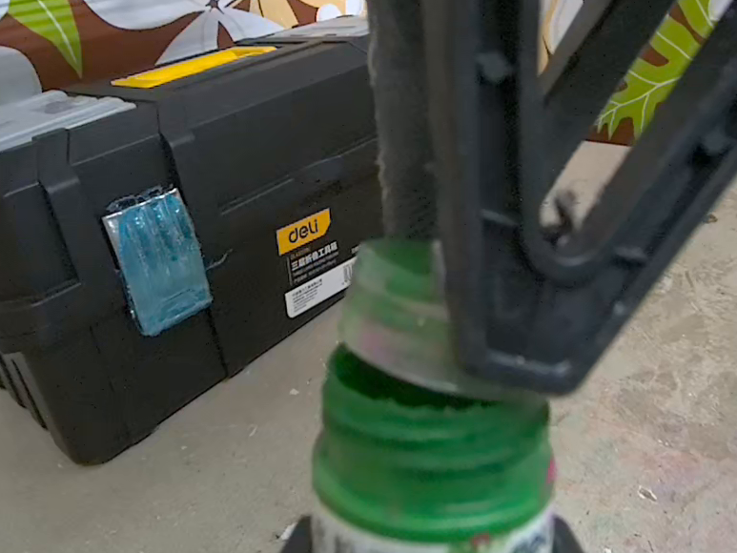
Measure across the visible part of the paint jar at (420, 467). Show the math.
Real span ≈ 2.9 cm
Opposite edges: (314, 465), (552, 471)
Span in pixels = √((552 - 314)² + (471 - 465)²) = 238 px
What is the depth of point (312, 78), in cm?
46.7
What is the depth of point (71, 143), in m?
0.354
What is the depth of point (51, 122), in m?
0.379
